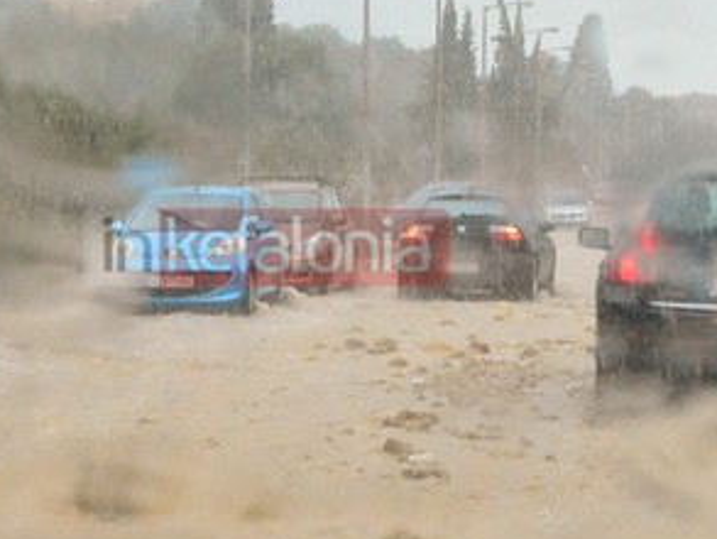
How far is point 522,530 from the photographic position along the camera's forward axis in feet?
25.3

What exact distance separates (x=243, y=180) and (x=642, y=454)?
15202mm

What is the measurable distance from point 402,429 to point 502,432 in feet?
1.94

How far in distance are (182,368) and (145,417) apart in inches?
109

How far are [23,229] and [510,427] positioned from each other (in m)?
12.8

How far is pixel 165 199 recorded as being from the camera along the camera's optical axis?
1905cm

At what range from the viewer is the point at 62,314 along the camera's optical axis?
18.1 m

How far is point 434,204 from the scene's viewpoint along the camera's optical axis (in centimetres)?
2316

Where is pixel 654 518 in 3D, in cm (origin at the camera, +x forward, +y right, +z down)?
(802, 130, 109)

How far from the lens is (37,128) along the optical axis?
24.8m

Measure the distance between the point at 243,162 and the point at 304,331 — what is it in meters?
14.7

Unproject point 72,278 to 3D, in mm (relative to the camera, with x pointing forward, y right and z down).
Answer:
(21015, -3360, 101)

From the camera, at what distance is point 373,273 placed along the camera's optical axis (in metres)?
25.0

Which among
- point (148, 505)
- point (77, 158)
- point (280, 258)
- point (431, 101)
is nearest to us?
point (148, 505)

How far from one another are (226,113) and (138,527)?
2544 cm

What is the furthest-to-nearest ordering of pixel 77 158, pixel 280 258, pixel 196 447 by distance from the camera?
pixel 77 158
pixel 280 258
pixel 196 447

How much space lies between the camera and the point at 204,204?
1903 cm

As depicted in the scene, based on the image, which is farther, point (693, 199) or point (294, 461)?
point (693, 199)

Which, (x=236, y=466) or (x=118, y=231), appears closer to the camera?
(x=236, y=466)

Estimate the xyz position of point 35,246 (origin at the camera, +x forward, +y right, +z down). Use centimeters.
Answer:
(2235, -404, -29)

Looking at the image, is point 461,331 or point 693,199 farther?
point 461,331

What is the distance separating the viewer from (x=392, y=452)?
981 cm

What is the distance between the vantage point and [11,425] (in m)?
10.8
